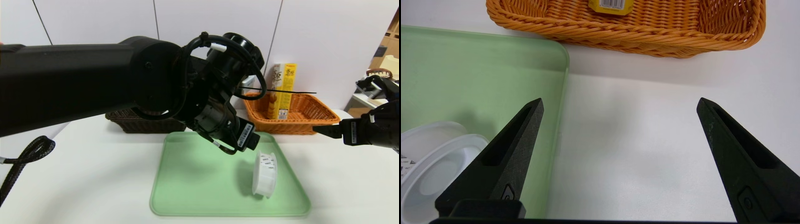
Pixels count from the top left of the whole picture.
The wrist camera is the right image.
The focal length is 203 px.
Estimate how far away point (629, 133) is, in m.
0.27
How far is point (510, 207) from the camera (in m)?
0.06
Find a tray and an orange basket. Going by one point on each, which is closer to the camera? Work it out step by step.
Tray: at (479, 80), depth: about 28.7 cm
Orange basket: at (650, 31), depth: about 20.4 cm
Depths: 20.4 < 28.7
Answer: orange basket
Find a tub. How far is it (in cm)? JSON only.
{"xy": [438, 161], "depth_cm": 19.0}
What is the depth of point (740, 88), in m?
0.28
